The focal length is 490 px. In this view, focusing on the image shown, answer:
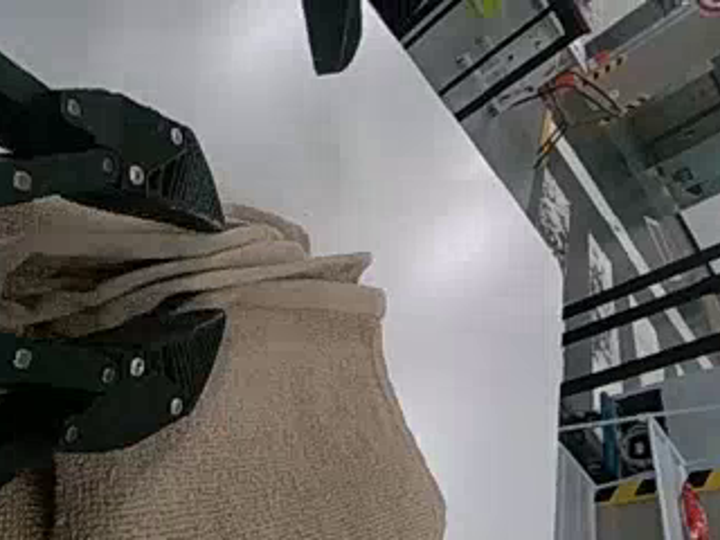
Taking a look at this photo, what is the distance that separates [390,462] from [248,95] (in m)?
0.28

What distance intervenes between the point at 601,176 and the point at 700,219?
369.6 centimetres

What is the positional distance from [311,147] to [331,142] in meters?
0.03

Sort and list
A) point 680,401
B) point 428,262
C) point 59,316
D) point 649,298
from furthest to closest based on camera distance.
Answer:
point 649,298 → point 680,401 → point 428,262 → point 59,316

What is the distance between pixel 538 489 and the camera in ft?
1.34

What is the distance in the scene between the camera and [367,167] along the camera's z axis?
0.45 m

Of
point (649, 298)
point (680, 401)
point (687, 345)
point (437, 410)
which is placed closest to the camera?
point (437, 410)

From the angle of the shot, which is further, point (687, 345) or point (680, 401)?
point (680, 401)

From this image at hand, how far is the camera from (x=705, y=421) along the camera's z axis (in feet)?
6.40

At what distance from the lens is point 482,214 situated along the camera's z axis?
576 mm

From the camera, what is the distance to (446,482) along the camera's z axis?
33.6cm

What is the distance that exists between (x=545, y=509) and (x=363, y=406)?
223 mm

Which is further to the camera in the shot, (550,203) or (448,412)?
(550,203)

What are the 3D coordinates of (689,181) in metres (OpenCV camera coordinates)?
(5.412, -1.463, 7.621)

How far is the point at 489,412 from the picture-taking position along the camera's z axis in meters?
0.41

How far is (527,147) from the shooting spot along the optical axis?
3.88m

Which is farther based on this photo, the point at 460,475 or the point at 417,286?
the point at 417,286

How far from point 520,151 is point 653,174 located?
5466 mm

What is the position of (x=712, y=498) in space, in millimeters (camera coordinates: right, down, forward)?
(1328, 863, 1747)

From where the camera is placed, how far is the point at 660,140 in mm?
7422

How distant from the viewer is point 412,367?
367mm

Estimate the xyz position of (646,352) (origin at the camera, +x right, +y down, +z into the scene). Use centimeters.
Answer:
(242.2, 69.4, 395.6)

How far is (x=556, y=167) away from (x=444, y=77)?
182.6 centimetres
